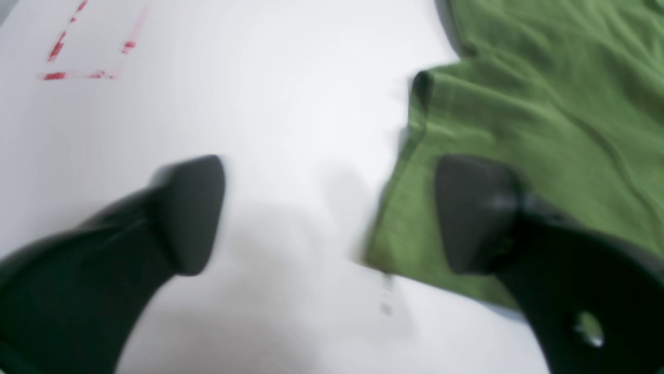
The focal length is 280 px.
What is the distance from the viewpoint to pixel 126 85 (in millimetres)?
235

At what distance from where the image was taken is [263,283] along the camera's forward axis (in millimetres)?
162

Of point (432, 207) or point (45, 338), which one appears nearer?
point (45, 338)

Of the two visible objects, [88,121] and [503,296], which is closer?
[503,296]

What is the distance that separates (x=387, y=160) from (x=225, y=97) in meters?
0.14

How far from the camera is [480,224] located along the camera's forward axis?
0.07 meters

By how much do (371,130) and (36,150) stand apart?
25.5cm

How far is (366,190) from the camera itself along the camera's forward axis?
0.18 meters

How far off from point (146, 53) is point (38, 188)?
0.14 metres

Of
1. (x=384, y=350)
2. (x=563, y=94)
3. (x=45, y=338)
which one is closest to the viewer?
(x=45, y=338)

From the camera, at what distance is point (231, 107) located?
0.22 meters

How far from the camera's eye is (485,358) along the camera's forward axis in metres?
0.14

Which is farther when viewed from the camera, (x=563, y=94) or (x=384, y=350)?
(x=563, y=94)

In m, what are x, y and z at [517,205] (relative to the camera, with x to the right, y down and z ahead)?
(0.043, 0.004, 0.067)

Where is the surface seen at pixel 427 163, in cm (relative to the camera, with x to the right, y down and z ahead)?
(5.8, -1.7, 18.2)

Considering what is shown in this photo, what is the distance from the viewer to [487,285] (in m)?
0.15

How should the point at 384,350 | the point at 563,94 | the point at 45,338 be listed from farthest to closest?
the point at 563,94, the point at 384,350, the point at 45,338

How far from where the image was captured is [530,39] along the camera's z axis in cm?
21.5

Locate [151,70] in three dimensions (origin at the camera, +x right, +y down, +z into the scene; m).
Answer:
(-0.160, -0.103, 0.241)

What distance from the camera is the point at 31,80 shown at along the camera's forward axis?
0.24m

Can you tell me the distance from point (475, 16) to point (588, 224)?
0.594 ft

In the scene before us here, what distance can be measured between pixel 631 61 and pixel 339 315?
0.872ft

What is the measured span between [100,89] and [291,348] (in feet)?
0.85
